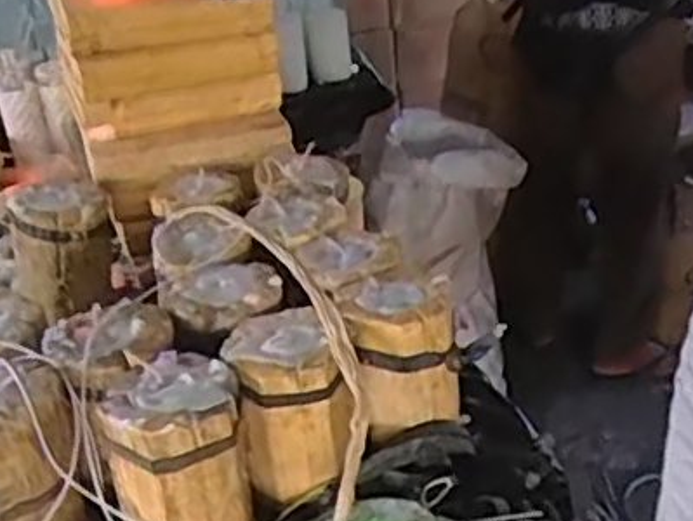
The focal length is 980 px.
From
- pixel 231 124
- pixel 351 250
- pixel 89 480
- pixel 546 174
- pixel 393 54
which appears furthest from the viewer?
pixel 393 54

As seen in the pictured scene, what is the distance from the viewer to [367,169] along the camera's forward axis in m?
1.71

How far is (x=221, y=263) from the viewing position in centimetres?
80.6

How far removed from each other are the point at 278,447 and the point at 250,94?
1.490 feet

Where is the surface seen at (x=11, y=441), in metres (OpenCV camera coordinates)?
(-0.210, 0.114, 0.626)

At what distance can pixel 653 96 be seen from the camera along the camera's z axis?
6.139ft

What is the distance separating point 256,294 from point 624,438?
124.5 cm

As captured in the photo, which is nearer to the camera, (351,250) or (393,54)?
(351,250)

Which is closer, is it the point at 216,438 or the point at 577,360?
the point at 216,438

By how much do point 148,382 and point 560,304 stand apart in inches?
64.75

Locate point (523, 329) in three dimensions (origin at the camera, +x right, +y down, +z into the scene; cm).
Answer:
(38.9, 15.1, 215.3)

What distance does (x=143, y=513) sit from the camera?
0.66 metres

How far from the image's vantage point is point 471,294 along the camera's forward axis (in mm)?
1848

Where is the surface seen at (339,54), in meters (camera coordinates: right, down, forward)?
(-0.011, -0.341, 1.626)

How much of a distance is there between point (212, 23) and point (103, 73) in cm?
12.2

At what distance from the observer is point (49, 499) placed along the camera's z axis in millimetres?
653

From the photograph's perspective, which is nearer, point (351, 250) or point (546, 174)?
point (351, 250)

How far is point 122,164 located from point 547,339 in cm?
142.2

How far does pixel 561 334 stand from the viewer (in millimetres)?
2202

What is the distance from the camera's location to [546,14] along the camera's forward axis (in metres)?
1.86

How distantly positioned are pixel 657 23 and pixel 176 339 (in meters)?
1.36

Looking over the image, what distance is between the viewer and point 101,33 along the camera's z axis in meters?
0.95

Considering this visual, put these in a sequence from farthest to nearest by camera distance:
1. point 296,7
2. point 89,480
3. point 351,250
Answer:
point 296,7 → point 351,250 → point 89,480
